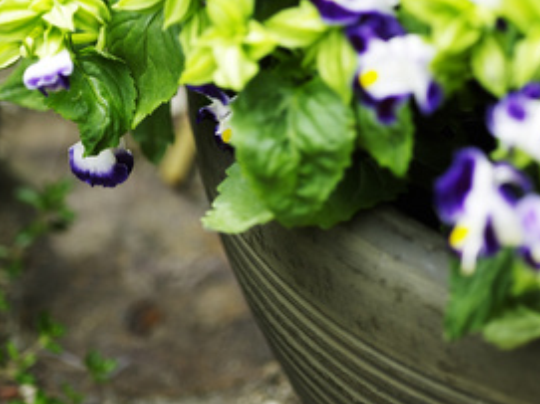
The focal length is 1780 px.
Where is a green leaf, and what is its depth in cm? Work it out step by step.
Position in the image: (293, 142)
Endpoints: (279, 72), (307, 221)
Size in the image = sqrt((307 - 279)**2 + (221 - 72)**2) = 152 px
Real size ~ 3.9 cm
Distance from the camera = focal length * real size / size in the image = 1780 * 3.9 / 152 = 45.7 cm
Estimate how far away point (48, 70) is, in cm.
48.3
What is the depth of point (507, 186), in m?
0.430
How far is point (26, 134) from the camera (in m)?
0.838
